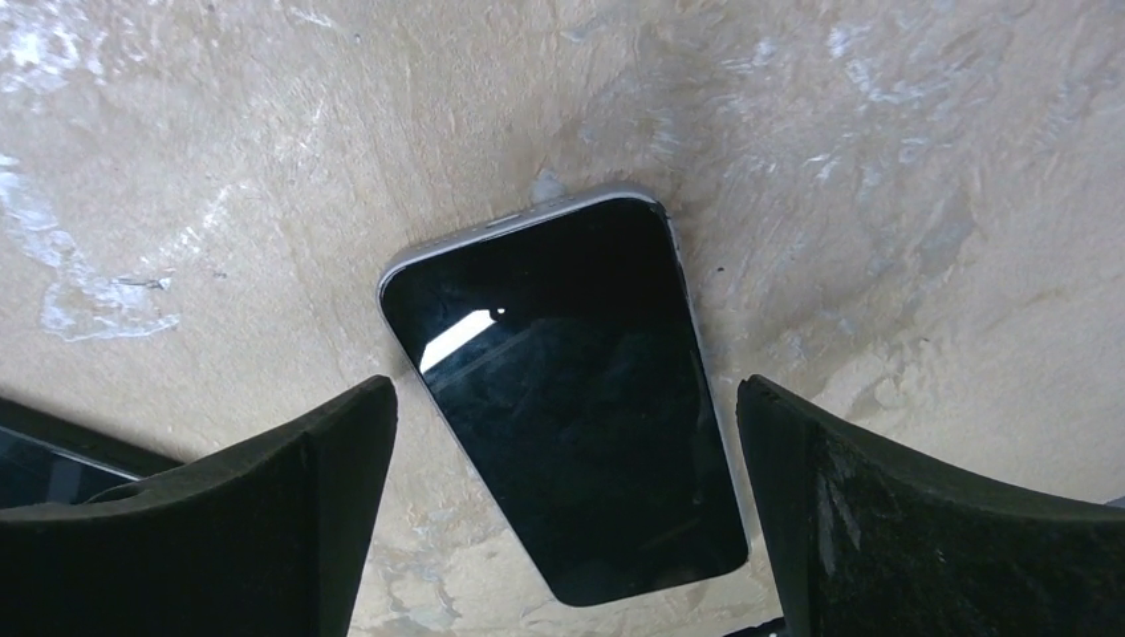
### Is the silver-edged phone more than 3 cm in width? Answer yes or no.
yes

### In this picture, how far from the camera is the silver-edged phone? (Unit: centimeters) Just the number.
15.5

